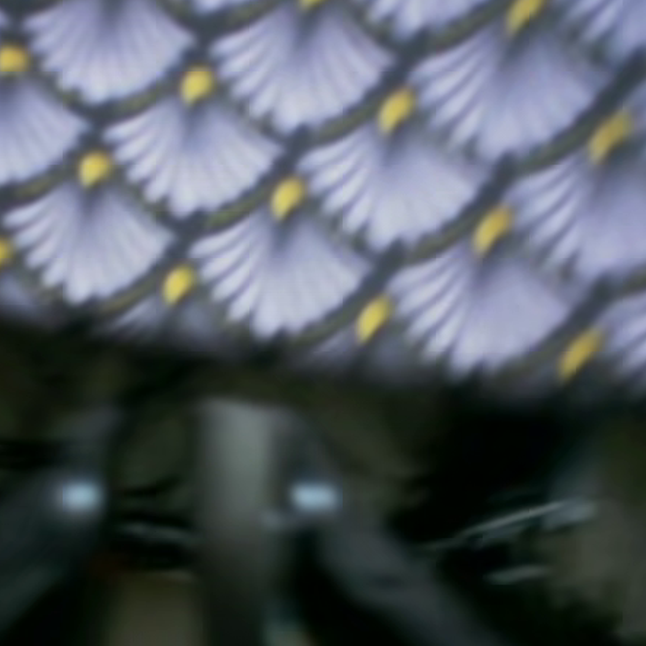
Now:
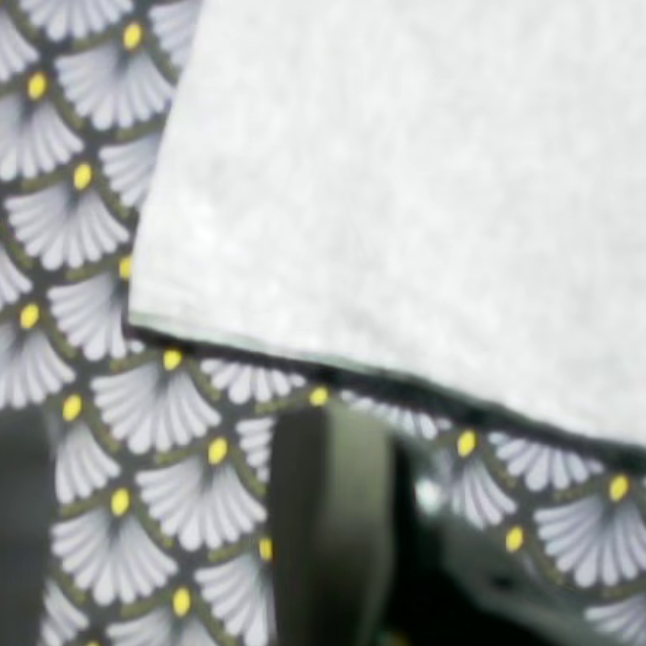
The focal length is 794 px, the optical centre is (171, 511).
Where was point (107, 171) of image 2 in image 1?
out of view
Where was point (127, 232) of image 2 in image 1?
out of view
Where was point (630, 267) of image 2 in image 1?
out of view
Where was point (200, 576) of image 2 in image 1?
[121, 149]
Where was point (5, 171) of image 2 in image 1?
out of view
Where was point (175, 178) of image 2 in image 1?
out of view
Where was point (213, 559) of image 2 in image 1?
[135, 125]
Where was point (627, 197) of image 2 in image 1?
out of view
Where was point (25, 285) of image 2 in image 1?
out of view
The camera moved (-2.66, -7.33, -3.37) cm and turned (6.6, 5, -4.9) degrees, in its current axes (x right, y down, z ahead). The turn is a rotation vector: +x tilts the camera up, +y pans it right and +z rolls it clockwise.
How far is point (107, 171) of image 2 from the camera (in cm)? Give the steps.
In image 1: out of view, so can't triangulate
Estimated depth ~ 21.0 cm
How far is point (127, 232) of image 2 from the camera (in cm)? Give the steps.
In image 1: out of view, so can't triangulate
Estimated depth ~ 20.9 cm
